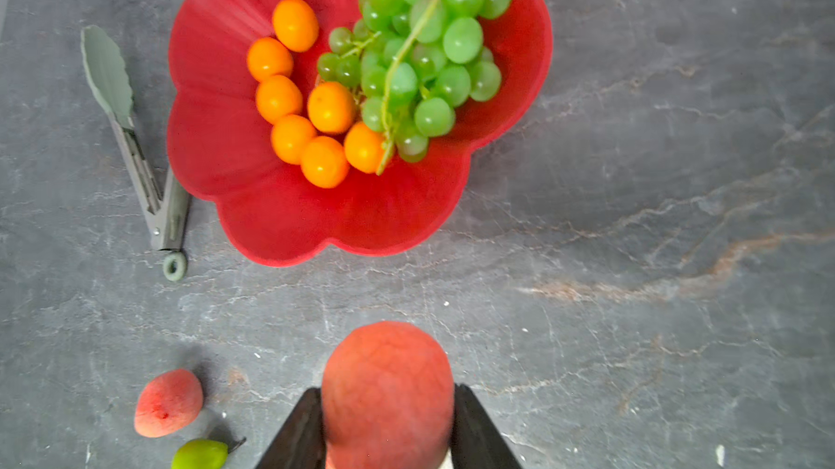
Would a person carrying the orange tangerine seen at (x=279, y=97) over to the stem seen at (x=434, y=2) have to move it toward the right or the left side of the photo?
right
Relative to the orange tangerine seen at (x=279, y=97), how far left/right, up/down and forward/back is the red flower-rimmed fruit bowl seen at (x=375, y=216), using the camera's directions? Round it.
right 3 in / down 3 in / back 1 in
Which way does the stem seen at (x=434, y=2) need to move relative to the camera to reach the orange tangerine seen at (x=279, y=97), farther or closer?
farther
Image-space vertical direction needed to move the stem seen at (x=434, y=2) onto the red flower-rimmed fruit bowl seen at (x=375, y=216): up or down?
down
